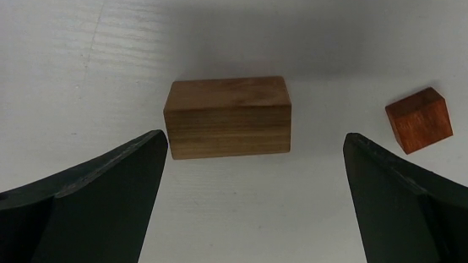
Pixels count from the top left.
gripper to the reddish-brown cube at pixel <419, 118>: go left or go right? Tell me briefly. Pretty sure it's right.
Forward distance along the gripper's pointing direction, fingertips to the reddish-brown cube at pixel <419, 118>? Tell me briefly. Around 2.8cm forward.
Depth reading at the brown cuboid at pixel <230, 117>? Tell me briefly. Close to 15.4cm.
